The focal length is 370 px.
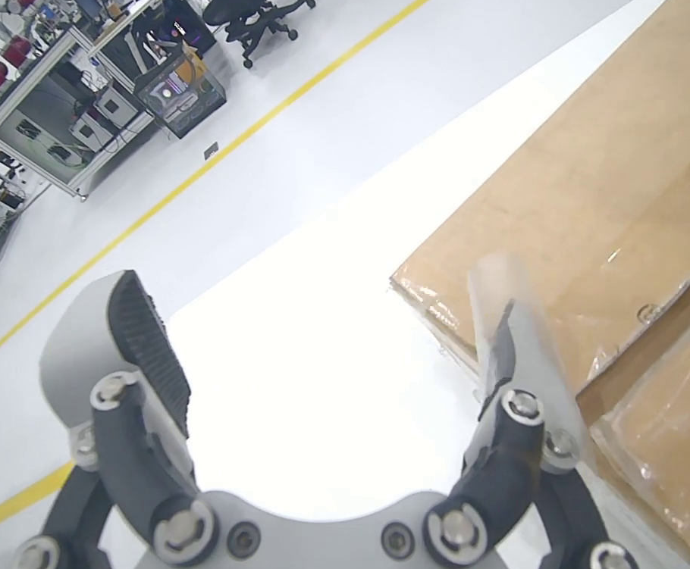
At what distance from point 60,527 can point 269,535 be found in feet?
0.15

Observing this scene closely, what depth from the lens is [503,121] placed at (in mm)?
455

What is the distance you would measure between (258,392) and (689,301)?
1.326ft

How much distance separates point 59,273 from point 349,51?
251.8 cm

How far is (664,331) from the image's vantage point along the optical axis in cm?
14.8

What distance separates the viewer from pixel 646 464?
11.8 cm

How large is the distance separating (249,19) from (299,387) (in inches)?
118.61

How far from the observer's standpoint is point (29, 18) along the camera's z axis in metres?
2.49

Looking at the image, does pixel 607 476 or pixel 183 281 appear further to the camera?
pixel 183 281

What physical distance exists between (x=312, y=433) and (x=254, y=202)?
1501 mm

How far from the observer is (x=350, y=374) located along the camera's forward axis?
1.301 feet

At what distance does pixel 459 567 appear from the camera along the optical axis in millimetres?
56

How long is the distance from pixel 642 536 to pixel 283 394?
33.5 cm

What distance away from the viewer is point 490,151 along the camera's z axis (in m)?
0.45

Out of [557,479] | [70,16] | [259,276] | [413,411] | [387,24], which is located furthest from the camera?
[70,16]

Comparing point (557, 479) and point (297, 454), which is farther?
point (297, 454)

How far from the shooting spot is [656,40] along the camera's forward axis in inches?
8.57

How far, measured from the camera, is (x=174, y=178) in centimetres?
228.0

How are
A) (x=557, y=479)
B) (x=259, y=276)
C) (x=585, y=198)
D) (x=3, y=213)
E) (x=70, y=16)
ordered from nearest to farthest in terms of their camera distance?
(x=557, y=479) → (x=585, y=198) → (x=259, y=276) → (x=70, y=16) → (x=3, y=213)

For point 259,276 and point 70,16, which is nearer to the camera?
point 259,276

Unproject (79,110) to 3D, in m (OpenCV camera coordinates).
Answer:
(-2.130, -1.406, 2.701)

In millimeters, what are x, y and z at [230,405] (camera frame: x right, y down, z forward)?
(-145, 154, 451)

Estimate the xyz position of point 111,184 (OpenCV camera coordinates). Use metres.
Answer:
(-1.937, -0.831, 2.844)
